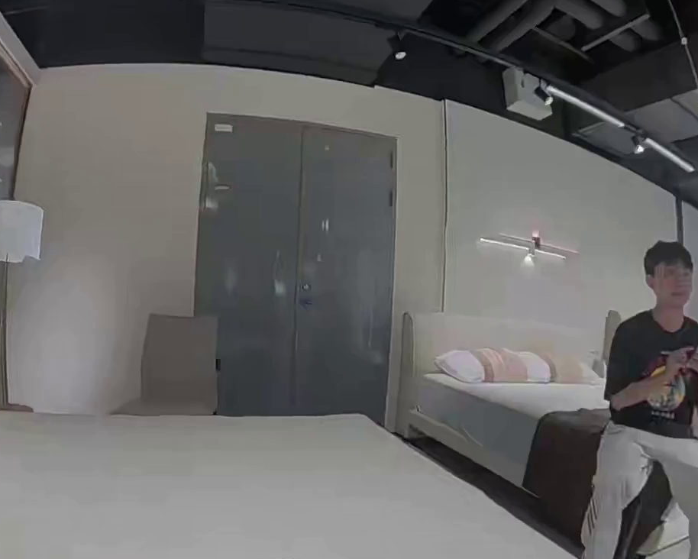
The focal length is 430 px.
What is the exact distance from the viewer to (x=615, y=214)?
416.8cm

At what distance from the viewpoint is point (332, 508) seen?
701 mm

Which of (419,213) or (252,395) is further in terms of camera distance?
(419,213)

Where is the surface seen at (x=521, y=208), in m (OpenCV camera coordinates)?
(1.530, -0.676, 3.730)

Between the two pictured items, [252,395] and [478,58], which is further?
[478,58]

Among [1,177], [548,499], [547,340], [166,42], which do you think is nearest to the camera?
[548,499]

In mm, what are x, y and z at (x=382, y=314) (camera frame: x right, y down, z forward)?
(256, 255, 3254)

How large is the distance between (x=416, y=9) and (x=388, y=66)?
3.410 feet

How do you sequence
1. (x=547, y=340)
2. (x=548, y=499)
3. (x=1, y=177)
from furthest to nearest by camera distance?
(x=547, y=340) → (x=1, y=177) → (x=548, y=499)

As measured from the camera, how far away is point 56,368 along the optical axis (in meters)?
2.441

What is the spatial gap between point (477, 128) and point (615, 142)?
1755 mm

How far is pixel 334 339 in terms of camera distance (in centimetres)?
312.2

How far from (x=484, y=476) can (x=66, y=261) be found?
2.978 metres

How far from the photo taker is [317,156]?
319.1cm

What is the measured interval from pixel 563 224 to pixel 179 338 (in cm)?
352.7

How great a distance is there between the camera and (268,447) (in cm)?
105.0

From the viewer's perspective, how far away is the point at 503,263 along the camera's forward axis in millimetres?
3615

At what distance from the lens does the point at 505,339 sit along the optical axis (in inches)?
129.91

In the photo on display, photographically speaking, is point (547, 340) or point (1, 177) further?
point (547, 340)

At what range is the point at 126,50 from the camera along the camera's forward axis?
9.246 feet

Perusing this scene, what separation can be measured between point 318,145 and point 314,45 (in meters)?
0.753

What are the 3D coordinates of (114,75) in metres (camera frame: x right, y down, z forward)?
(-1.657, -1.628, 2.778)

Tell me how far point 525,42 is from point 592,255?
2185mm
